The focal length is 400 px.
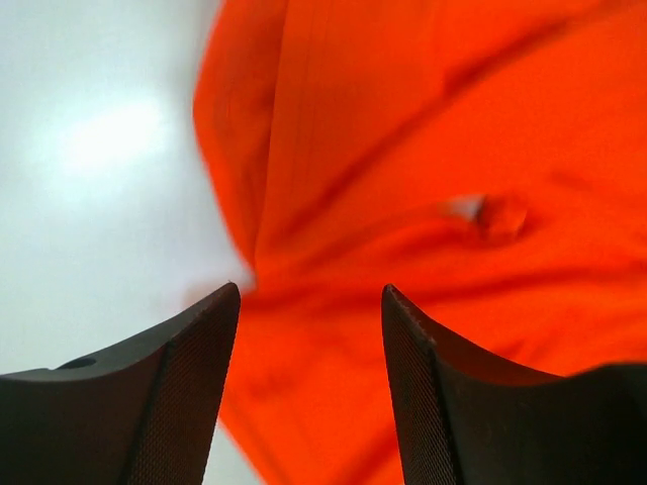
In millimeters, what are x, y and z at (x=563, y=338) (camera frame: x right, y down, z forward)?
(200, 77, 327)

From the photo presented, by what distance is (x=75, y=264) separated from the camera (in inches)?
8.62

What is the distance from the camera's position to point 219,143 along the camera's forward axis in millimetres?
209

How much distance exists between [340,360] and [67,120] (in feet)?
0.715

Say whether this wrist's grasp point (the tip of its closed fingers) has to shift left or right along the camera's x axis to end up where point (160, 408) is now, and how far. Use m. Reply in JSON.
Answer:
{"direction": "left", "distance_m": 0.026}

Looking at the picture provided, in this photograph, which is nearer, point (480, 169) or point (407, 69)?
point (407, 69)

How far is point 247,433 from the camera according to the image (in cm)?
29.3

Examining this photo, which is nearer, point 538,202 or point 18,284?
point 18,284

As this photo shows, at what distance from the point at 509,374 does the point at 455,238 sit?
0.204m

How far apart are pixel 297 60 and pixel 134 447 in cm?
18.4

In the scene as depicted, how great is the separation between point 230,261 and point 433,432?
0.592 feet

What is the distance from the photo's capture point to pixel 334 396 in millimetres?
296

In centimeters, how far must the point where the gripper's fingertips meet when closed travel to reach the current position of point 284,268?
9.3

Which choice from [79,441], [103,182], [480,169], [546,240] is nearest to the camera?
[79,441]

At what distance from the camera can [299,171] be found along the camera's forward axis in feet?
0.724

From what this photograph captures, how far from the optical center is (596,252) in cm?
29.4

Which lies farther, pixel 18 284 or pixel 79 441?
pixel 18 284

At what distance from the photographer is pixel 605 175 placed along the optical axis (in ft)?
0.860

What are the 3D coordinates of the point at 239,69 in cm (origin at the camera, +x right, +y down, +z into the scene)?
(-4.2, -8.7, 19.5)

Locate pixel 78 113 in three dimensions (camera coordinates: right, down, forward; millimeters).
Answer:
(-118, -64, 189)

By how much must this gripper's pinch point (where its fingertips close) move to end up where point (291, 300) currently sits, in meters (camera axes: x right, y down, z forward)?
(-0.014, 0.018, 0.105)

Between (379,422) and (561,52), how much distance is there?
0.283 meters

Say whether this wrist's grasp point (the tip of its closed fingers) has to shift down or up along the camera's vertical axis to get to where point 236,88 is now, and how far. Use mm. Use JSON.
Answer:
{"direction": "up", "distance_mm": 96}

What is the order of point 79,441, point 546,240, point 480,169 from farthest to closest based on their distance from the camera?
1. point 546,240
2. point 480,169
3. point 79,441

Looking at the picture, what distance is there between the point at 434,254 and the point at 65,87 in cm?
22.5

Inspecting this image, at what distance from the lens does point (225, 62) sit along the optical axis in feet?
0.631

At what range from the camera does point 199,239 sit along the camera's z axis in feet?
0.749
